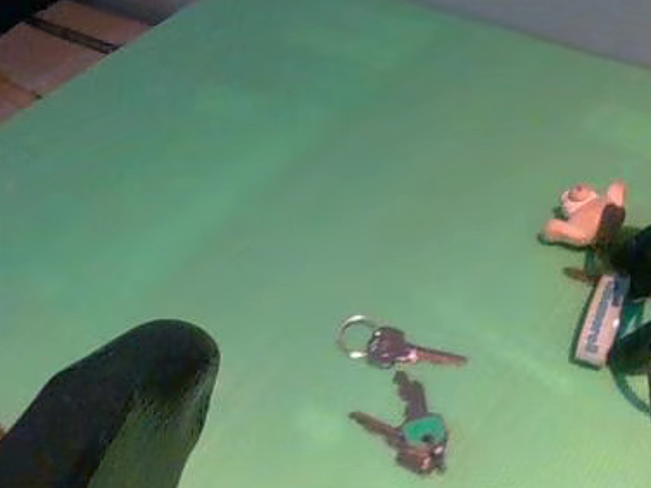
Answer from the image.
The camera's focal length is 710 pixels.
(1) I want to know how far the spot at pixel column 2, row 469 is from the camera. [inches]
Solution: 2.5 inches
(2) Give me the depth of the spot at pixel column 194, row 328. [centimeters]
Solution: 9.7 centimeters
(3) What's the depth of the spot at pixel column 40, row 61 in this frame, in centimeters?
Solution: 85.0 centimeters
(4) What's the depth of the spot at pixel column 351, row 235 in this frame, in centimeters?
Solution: 42.1 centimeters
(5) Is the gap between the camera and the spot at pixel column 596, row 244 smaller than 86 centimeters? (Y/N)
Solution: Y
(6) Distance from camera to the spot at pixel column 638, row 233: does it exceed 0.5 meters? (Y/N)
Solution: N
